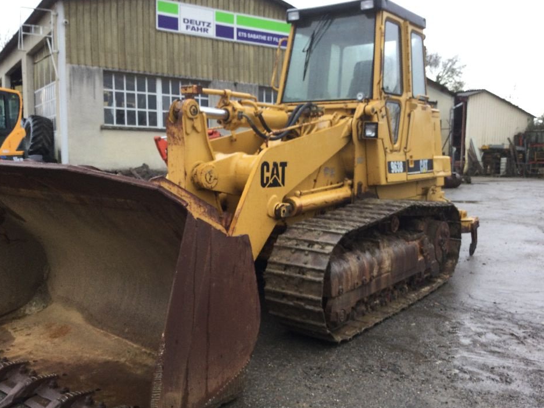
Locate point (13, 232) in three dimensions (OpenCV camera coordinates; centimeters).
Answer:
(-194, 21, 410)

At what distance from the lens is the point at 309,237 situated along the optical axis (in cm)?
399

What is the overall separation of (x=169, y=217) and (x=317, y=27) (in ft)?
11.1

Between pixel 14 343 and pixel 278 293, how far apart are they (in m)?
1.81

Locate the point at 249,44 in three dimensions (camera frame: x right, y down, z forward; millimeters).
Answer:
(-690, -4802, 16484)

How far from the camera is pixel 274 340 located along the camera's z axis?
4.15 meters

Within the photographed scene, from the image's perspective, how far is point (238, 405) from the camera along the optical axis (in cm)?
311

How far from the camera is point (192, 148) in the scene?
3970mm

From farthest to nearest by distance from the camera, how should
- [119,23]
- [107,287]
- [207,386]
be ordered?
[119,23] → [107,287] → [207,386]

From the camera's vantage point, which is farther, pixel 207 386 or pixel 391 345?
pixel 391 345

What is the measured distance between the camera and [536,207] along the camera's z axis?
13.5 m

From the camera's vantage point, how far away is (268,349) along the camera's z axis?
3972mm

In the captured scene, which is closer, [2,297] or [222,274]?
[222,274]

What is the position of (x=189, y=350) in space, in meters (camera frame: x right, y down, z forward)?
(-0.40, 0.72, 2.66)

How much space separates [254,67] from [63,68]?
5.74 meters

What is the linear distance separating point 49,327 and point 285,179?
6.63ft

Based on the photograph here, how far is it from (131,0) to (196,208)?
13.0 m

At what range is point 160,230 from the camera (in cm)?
310

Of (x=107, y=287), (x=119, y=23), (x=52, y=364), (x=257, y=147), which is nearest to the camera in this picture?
(x=52, y=364)

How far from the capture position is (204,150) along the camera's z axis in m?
4.08

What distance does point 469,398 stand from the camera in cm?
326

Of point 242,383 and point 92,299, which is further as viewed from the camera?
point 92,299

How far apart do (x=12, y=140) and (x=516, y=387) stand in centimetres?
1368
